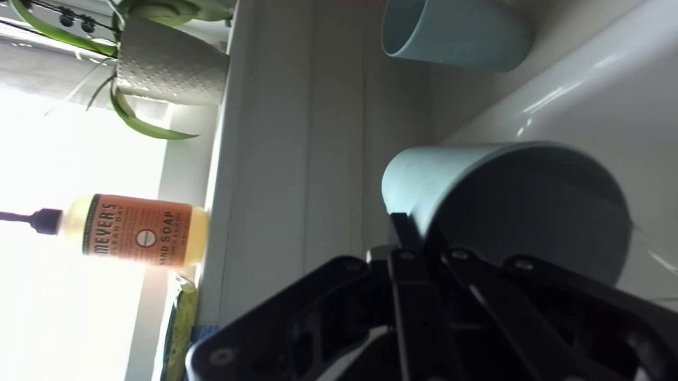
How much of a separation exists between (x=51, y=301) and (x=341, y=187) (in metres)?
0.364

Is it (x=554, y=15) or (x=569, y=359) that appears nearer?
(x=569, y=359)

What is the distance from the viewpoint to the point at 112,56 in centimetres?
45.5

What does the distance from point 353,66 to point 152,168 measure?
302mm

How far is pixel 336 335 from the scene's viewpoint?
0.122 m

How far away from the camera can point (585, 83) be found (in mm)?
316

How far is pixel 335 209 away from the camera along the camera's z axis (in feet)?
1.512

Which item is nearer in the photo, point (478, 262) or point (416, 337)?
point (416, 337)

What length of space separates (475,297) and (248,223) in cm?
34.1

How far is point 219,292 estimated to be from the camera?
373mm

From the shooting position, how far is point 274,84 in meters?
0.485

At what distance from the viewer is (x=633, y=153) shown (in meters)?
0.275

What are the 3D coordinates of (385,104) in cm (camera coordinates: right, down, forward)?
(5.8, -12.0, 52.3)

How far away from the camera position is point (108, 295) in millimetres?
475

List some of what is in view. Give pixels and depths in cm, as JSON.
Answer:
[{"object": "cup", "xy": [416, 175], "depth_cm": 18.1}]

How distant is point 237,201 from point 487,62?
29.5cm

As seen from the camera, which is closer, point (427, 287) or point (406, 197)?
point (427, 287)

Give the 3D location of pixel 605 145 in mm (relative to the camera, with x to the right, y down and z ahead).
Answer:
(198, -36, 293)
